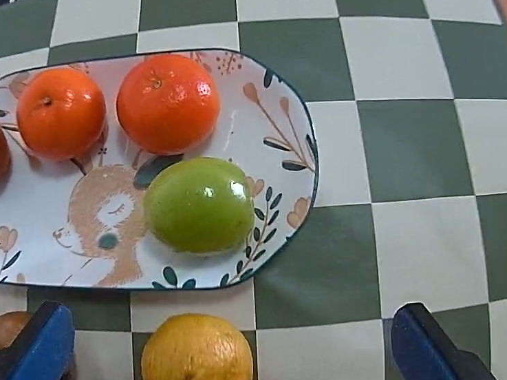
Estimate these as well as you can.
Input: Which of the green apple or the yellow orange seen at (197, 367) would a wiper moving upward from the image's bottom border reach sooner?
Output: the yellow orange
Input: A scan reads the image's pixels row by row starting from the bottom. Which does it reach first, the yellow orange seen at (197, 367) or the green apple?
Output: the yellow orange
